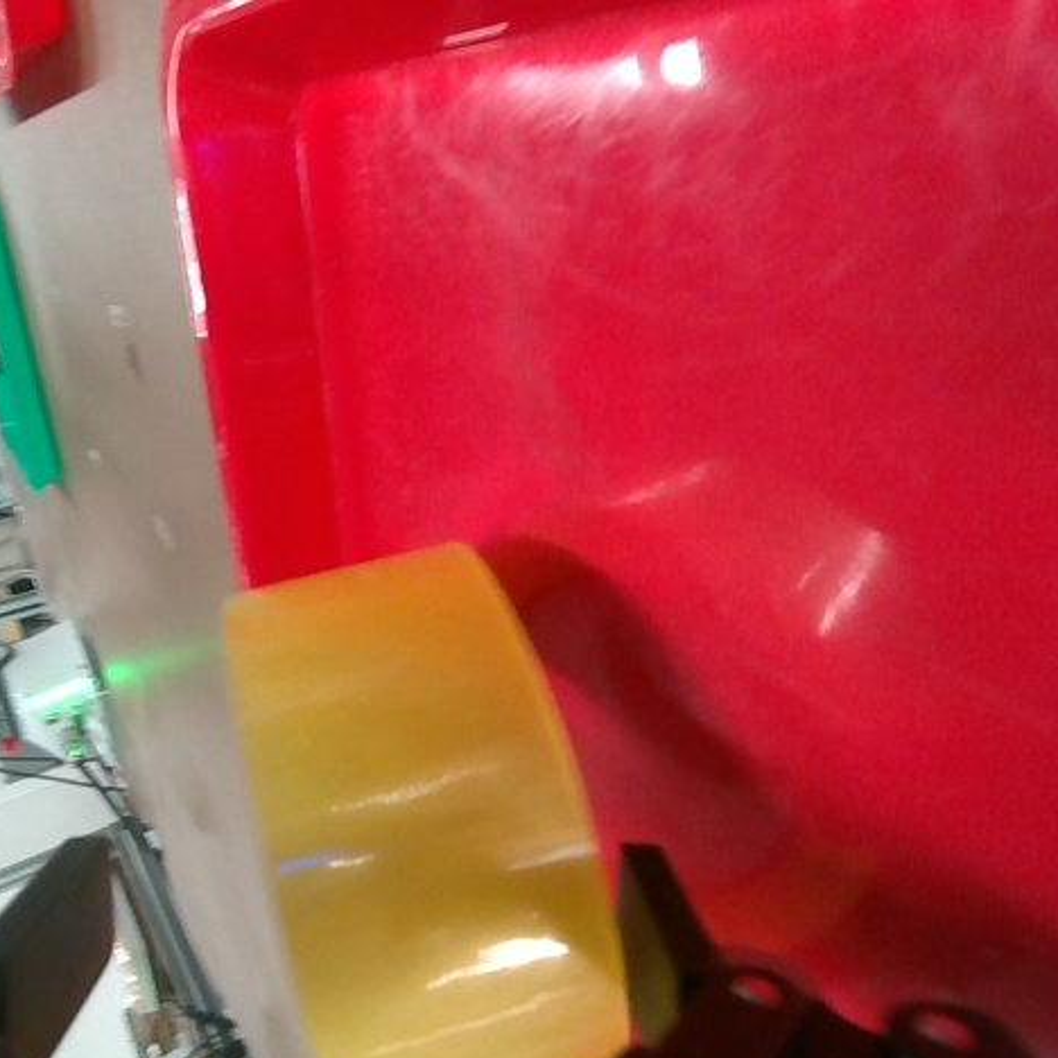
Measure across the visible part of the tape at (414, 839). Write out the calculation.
True size ≈ 4.8 cm
Opposite edges: (268, 874), (584, 797)
Size in pixels = √((584 - 268)² + (874 - 797)²) = 325 px
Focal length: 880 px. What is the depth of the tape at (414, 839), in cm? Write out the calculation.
Depth = focal length × true size / size in pixels = 880 × 4.8 / 325 = 13.0 cm
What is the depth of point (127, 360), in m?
0.499
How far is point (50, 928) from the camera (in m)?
0.126
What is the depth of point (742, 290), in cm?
12.1
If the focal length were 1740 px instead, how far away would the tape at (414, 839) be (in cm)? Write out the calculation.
Depth = focal length × true size / size in pixels = 1740 × 4.8 / 325 = 25.7 cm
